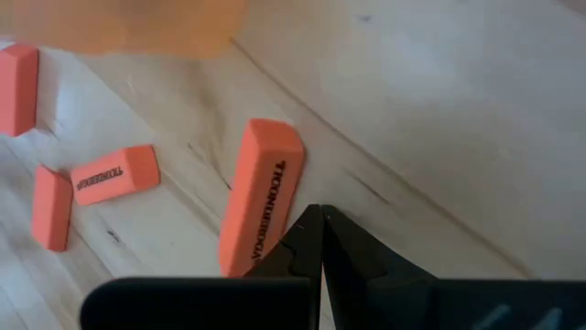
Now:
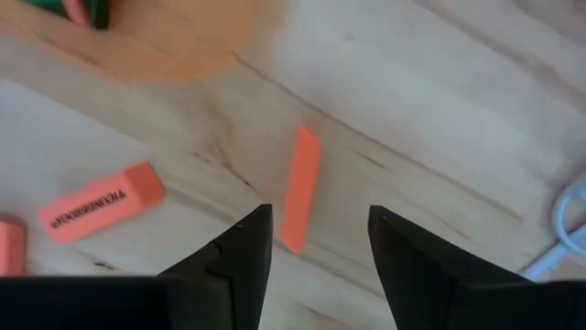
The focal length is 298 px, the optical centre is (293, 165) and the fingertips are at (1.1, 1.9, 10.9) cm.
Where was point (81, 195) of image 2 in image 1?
[95, 165]
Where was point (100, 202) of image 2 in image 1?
[106, 174]
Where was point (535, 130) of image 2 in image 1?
out of view
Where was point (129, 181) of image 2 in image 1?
[126, 160]
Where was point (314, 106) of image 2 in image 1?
[309, 108]
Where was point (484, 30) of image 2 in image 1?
out of view
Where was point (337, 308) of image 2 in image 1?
out of view
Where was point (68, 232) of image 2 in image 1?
[85, 196]
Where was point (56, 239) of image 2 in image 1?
[79, 200]
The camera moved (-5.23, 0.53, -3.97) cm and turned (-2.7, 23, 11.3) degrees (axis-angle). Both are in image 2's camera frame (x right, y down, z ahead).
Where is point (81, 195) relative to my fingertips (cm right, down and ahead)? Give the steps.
In image 1: (95, 165)
Lens distortion: small
With the camera's turn undone = (95, 165) rotated by (2.7, -23, -11.3) degrees = (-151, 222)
Shift in x = -151 − 81 = -232 px
Pixels from centre = -151 − 293 = -444 px
Depth = (focal length × move right − pixels from centre × move ahead) / shift = (298 × (-5.23) − (-444) × (-3.97)) / (-232) = (-1558.54 − 1762.68) / (-232) = -3321.22 / (-232) = 14.3 cm
Right of the camera = (x − centre x) × depth / focal length = (81 − 293) × 14.3 / 298 = -10.2 cm
Down from the camera = (y − centre y) × depth / focal length = (195 − 165) × 14.3 / 298 = 1.4 cm
Offset = (right, down, depth) − fingertips = (-10.2, 1.4, 14.3) − (1.1, 1.9, 10.9) = (-11.3, -0.5, 3.4) cm
Between the fingers? no
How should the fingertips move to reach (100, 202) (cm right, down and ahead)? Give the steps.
In image 1: (106, 174)
Lens distortion: small
With the camera's turn undone = (106, 174) rotated by (2.7, -23, -11.3) degrees = (-124, 230)
Shift in x = -124 − 100 = -224 px
Pixels from centre = -124 − 293 = -417 px
Depth = (focal length × move right − pixels from centre × move ahead) / shift = (298 × (-5.23) − (-417) × (-3.97)) / (-224) = (-1558.54 − 1655.49) / (-224) = -3214.03 / (-224) = 14.3 cm
Right of the camera = (x − centre x) × depth / focal length = (100 − 293) × 14.3 / 298 = -9.3 cm
Down from the camera = (y − centre y) × depth / focal length = (202 − 165) × 14.3 / 298 = 1.8 cm
Offset = (right, down, depth) − fingertips = (-9.3, 1.8, 14.3) − (1.1, 1.9, 10.9) = (-10.4, -0.1, 3.4) cm
Between the fingers? no
